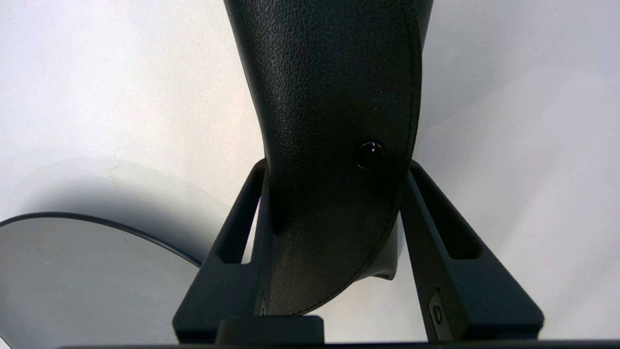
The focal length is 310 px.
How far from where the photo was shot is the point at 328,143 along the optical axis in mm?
111

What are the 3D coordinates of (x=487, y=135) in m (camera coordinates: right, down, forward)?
(0.071, -0.018, 0.128)

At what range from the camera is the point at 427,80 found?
12.2 cm

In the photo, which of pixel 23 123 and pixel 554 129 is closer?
pixel 554 129

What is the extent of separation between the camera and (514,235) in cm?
14.7

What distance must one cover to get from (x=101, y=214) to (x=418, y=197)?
0.610ft

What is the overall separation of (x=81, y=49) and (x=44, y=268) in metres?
0.16

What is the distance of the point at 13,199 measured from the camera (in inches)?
7.76

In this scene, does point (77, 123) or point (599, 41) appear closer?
point (599, 41)

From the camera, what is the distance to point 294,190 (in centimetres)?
12.1

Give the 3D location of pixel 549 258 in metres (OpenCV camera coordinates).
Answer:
(0.113, 0.038, 0.149)

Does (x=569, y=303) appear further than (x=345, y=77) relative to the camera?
Yes

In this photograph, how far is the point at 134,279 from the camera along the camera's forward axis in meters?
0.20

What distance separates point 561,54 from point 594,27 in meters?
0.01

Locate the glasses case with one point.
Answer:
[334,97]

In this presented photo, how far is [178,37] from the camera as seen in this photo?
0.13 metres

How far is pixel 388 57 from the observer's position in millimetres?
98
